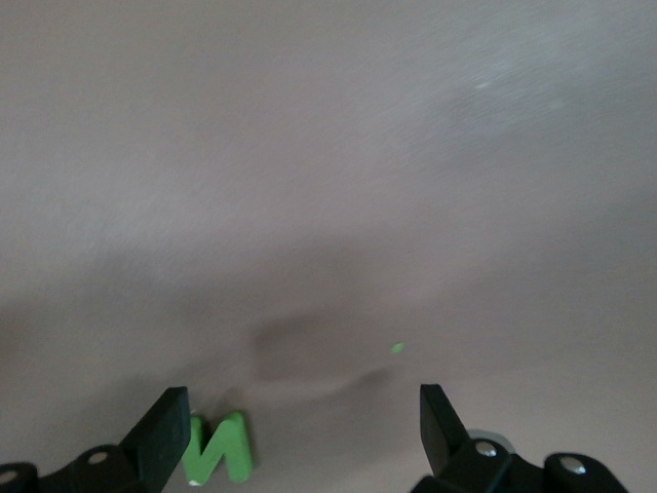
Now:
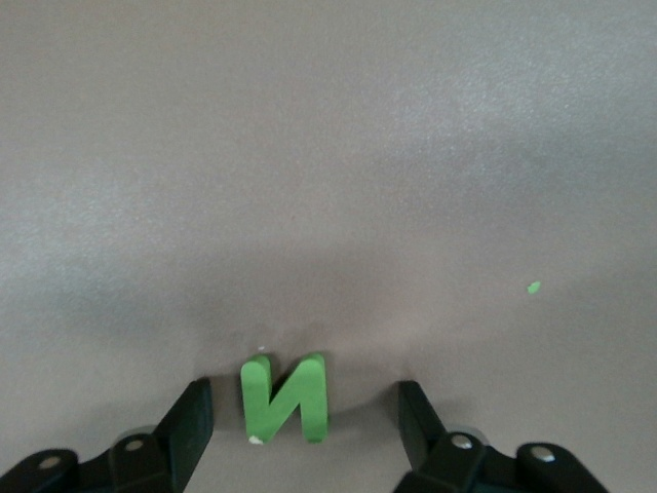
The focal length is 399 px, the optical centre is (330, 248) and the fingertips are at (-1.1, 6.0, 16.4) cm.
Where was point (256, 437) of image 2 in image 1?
[194, 480]
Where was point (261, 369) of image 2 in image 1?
[190, 430]
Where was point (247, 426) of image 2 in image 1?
[187, 473]
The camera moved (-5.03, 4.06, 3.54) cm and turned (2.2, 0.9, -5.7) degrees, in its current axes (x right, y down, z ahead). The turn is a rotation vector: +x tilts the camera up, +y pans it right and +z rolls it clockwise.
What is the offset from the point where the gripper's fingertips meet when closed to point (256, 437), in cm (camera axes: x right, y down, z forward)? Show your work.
In image 1: (194, 480)
Lens distortion: small
With the camera's turn undone = (194, 480) rotated by (-2.2, -0.9, 5.7) degrees = (160, 487)
Disparity in x = 160 - 256 = -96 px
Pixels from centre = 160 - 330 = -170 px
Depth = (focal length · move right - pixels from centre · move ahead) / disparity = (399 · (-5.03) - (-170) · 3.54) / (-96) = (-2006.97 - (-601.8)) / (-96) = -1405.17 / (-96) = 14.6 cm
Right of the camera = (x - centre x) · depth / focal length = (256 - 330) · 14.6 / 399 = -2.7 cm
Down from the camera = (y - centre y) · depth / focal length = (437 - 248) · 14.6 / 399 = 6.9 cm
From the fingertips = (right, down, depth) - fingertips = (-2.7, 6.9, 14.6) - (-1.1, 6.0, 16.4) = (-1.6, 0.9, -1.8) cm
Would closing now pinch that exact spot? yes
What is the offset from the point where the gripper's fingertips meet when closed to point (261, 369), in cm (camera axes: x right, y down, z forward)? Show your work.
In image 1: (190, 430)
Lens distortion: small
With the camera's turn undone = (190, 430) rotated by (-2.2, -0.9, 5.7) degrees = (162, 434)
Disparity in x = 162 - 261 = -99 px
Pixels from centre = 162 - 330 = -168 px
Depth = (focal length · move right - pixels from centre · move ahead) / disparity = (399 · (-5.03) - (-168) · 3.54) / (-99) = (-2006.97 - (-594.72)) / (-99) = -1412.25 / (-99) = 14.3 cm
Right of the camera = (x - centre x) · depth / focal length = (261 - 330) · 14.3 / 399 = -2.5 cm
Down from the camera = (y - centre y) · depth / focal length = (369 - 248) · 14.3 / 399 = 4.3 cm
From the fingertips = (right, down, depth) - fingertips = (-2.5, 4.3, 14.3) - (-1.1, 6.0, 16.4) = (-1.4, -1.7, -2.1) cm
Would closing now pinch that exact spot? no
